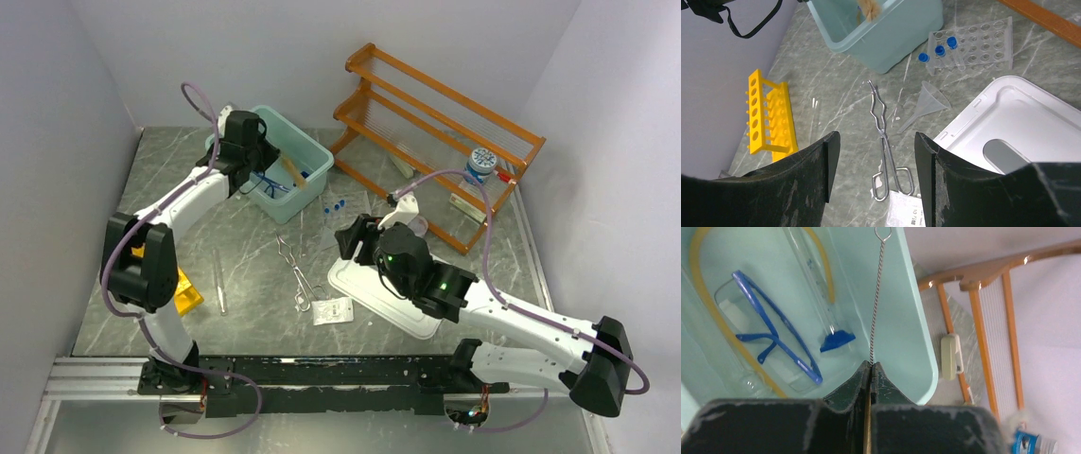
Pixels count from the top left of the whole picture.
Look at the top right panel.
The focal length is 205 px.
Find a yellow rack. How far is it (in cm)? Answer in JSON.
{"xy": [770, 113], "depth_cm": 57.1}
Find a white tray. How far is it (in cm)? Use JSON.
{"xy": [1020, 118], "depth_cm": 28.4}
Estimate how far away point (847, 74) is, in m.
0.496
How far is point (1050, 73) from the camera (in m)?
0.296
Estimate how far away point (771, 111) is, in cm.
57.5
